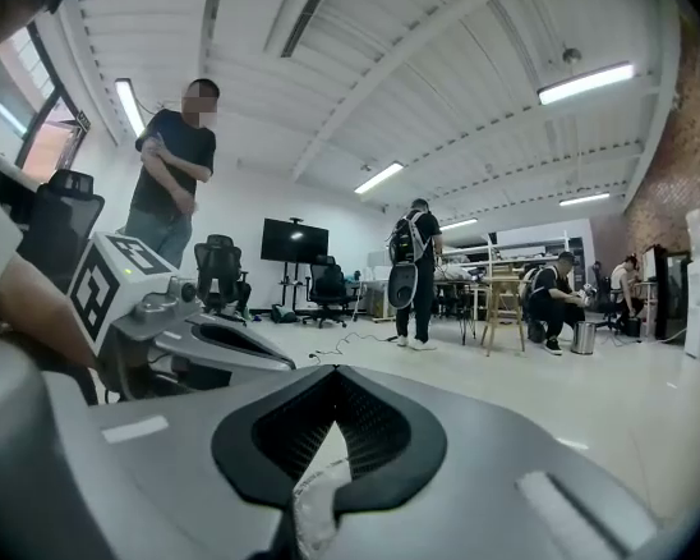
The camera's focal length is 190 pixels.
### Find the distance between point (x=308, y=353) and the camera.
1584 mm

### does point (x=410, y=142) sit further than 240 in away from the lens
no

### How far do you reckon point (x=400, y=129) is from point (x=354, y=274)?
2782 mm

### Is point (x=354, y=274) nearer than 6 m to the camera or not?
yes

